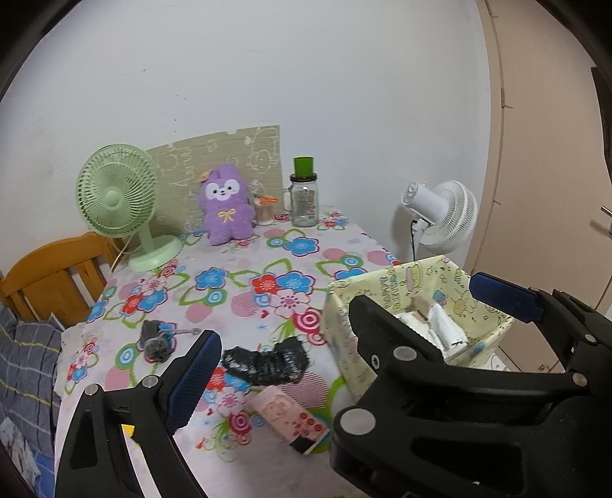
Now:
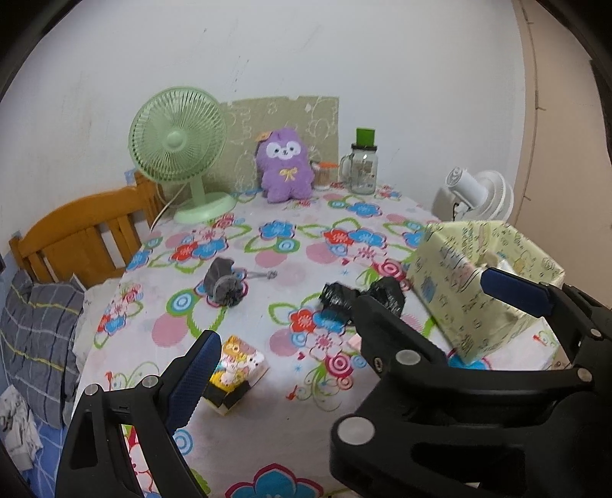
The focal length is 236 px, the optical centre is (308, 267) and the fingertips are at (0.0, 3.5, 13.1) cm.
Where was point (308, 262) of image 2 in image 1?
[230, 316]
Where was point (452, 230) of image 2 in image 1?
[364, 283]
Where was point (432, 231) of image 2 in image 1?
[331, 293]
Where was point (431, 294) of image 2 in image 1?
[338, 354]
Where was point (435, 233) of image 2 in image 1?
[334, 295]
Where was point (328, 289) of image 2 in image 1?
[228, 355]
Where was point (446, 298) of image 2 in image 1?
[347, 364]
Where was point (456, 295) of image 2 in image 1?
[353, 364]
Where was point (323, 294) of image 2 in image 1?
[224, 358]
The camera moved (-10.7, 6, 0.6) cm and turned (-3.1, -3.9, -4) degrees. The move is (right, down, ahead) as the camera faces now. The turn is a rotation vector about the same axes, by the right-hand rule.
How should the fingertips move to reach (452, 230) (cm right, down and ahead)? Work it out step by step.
Match in image 1: (364, 283)
Lens distortion: too large to triangulate
Estimated depth ≈ 27.3 cm
Right of the camera ≈ 19.5 cm
Down from the camera ≈ -5.0 cm
From the fingertips = (right, down, depth) - fingertips = (19.5, -5.0, 27.3) - (0.0, 3.5, 13.1) = (19.5, -8.5, 14.2) cm
If I closed now, would that point be between the fingertips? no
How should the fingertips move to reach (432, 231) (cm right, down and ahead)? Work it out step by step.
Match in image 1: (331, 293)
Lens distortion: too large to triangulate
Estimated depth ≈ 25.3 cm
Right of the camera ≈ 14.9 cm
Down from the camera ≈ -4.3 cm
From the fingertips = (right, down, depth) - fingertips = (14.9, -4.3, 25.3) - (0.0, 3.5, 13.1) = (14.9, -7.8, 12.2) cm
If I closed now, would that point be between the fingertips? no
